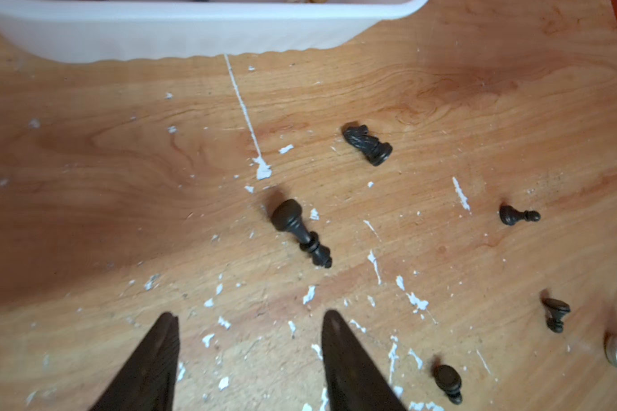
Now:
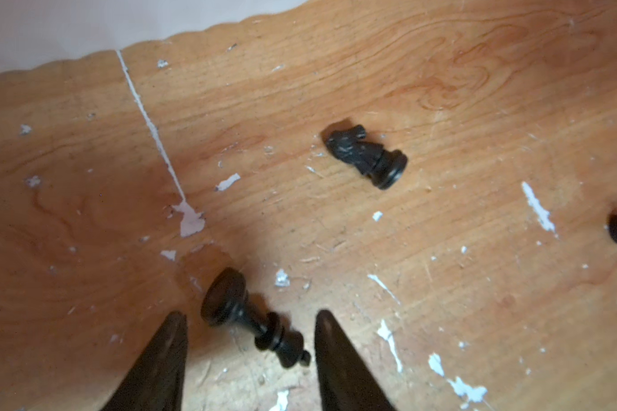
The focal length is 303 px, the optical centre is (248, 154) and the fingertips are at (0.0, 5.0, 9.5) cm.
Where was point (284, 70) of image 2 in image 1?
[321, 84]
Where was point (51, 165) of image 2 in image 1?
[183, 121]
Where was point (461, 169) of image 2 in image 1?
[419, 163]
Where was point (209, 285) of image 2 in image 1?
[273, 211]
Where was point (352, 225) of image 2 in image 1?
[355, 187]
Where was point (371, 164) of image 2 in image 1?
[371, 149]
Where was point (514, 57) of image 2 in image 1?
[451, 99]
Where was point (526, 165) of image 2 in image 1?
[455, 167]
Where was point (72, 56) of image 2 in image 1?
[209, 55]
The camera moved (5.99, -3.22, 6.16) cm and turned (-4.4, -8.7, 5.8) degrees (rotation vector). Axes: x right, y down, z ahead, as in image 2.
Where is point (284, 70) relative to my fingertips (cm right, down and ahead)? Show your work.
In image 1: (321, 84)
Lens distortion: small
Without the rotation = (321, 84) rotated by (4.4, 8.7, -5.8) degrees = (365, 45)
Disparity in x = 365 - 284 = 81 px
Pixels from centre = 365 - 248 = 117 px
Depth = (focal length × move right - pixels from centre × move ahead) / disparity = (303 × 5.99 - 117 × 6.16) / 81 = (1814.97 - 720.72) / 81 = 1094.25 / 81 = 13.5 cm
Right of the camera ≈ 1.6 cm
Down from the camera ≈ -3.5 cm
From the fingertips = (right, down, depth) - fingertips = (1.6, -3.5, 13.5) - (0.0, 5.0, 9.5) = (1.6, -8.5, 4.0) cm
Between the fingers? no
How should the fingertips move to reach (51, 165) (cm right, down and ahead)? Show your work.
In image 1: (183, 121)
Lens distortion: small
Without the rotation = (183, 121) rotated by (4.4, 8.7, -5.8) degrees = (225, 103)
Disparity in x = 225 - 51 = 174 px
Pixels from centre = 225 - 248 = -23 px
Depth = (focal length × move right - pixels from centre × move ahead) / disparity = (303 × 5.99 - (-23) × 6.16) / 174 = (1814.97 - (-141.68)) / 174 = 1956.65 / 174 = 11.2 cm
Right of the camera = (x - centre x) × depth / focal length = (51 - 248) × 11.2 / 303 = -7.3 cm
Down from the camera = (y - centre y) × depth / focal length = (165 - 154) × 11.2 / 303 = 0.4 cm
From the fingertips = (right, down, depth) - fingertips = (-7.3, 0.4, 11.2) - (0.0, 5.0, 9.5) = (-7.3, -4.6, 1.7) cm
Between the fingers? no
